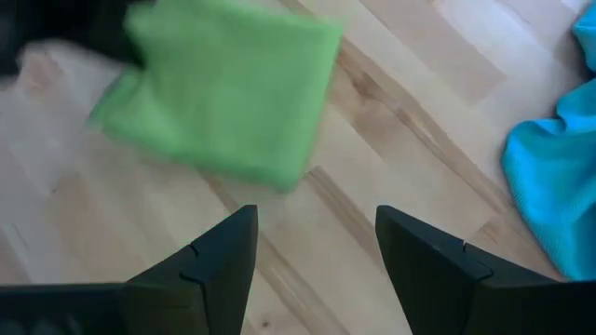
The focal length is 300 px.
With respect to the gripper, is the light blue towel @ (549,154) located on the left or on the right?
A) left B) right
B
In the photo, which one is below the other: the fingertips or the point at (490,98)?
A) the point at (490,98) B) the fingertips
B
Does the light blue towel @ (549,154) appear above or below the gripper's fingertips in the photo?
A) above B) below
A
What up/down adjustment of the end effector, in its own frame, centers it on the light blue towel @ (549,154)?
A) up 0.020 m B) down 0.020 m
B
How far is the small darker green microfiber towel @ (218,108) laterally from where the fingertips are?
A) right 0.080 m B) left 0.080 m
B
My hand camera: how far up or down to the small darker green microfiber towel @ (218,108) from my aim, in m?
Up 0.011 m
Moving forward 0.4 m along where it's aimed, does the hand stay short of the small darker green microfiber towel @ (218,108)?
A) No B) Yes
A
